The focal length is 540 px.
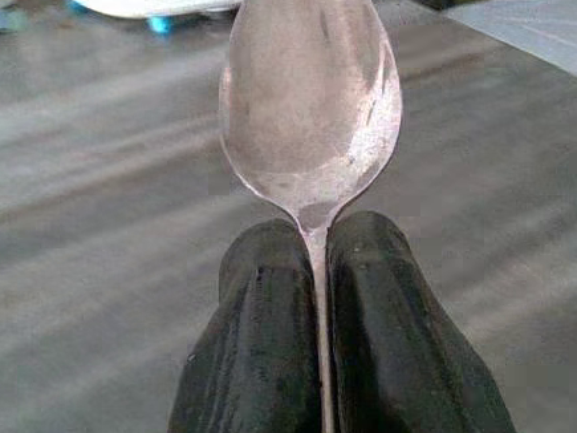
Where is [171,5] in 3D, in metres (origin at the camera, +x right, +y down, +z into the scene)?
(-0.085, -0.152, 0.380)

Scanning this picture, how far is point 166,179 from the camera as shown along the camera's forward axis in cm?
23.4

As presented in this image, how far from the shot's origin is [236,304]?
72mm

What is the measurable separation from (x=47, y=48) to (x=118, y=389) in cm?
32.9

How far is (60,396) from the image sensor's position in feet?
0.49

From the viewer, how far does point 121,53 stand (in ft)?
1.21

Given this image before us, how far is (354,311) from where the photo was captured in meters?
0.07

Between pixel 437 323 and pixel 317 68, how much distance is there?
6.8cm

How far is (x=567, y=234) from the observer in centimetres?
18.6

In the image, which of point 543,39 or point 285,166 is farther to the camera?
point 543,39

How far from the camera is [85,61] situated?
1.196ft

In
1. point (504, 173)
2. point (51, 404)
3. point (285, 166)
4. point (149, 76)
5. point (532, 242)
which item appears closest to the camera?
point (285, 166)

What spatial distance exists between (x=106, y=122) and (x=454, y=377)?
26.0cm

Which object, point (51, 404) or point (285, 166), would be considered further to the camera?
point (51, 404)

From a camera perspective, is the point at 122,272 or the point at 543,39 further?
the point at 543,39

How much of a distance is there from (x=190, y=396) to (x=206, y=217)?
0.495ft

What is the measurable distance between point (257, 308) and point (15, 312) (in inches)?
5.52

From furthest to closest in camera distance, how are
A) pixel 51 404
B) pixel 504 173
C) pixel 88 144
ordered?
1. pixel 88 144
2. pixel 504 173
3. pixel 51 404

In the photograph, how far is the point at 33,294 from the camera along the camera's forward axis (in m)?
0.18

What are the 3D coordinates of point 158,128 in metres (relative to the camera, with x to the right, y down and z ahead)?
(-0.068, -0.046, 0.275)

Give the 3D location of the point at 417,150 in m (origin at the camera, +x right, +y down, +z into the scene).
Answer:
(0.056, -0.029, 0.236)

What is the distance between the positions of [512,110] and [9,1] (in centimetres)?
47.8

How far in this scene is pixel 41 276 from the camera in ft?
0.62
